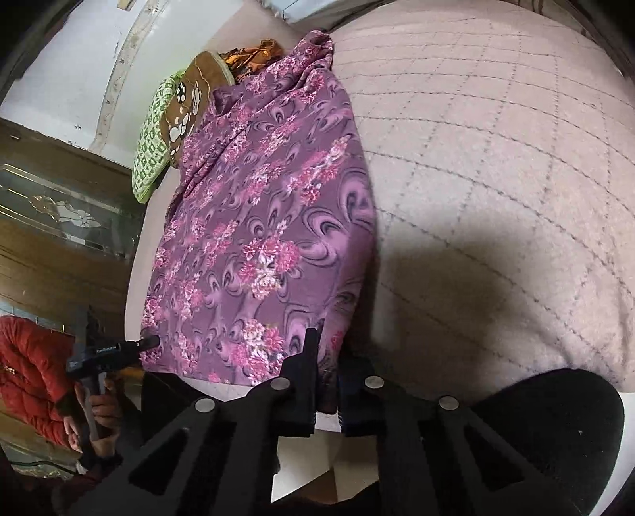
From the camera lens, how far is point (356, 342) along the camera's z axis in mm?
129

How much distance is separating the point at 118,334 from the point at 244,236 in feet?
4.571

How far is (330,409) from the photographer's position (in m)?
0.095

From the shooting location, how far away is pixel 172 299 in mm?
308

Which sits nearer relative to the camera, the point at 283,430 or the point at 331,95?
the point at 283,430

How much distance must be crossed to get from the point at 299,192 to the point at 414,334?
0.130 meters

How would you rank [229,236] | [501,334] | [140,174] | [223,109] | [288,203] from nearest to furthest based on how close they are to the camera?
[501,334], [288,203], [229,236], [223,109], [140,174]

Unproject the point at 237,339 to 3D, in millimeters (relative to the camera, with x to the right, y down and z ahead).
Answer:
(-70, 56, 191)

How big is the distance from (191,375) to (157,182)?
0.932 metres

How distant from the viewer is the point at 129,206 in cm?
111.8

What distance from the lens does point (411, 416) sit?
0.061 m

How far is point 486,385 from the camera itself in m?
0.084

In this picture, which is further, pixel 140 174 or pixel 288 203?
pixel 140 174

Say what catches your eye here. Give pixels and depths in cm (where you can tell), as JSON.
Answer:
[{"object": "brown cartoon-print cushion", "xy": [190, 103], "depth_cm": 54.4}, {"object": "orange cloth", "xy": [253, 56]}, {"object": "red sleeve", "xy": [36, 369]}]

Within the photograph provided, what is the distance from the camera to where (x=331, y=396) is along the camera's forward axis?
0.096m

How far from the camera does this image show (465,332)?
0.096 metres

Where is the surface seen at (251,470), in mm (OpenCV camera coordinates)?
(-17, 48, 42)

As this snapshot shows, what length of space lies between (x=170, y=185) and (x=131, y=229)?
829mm
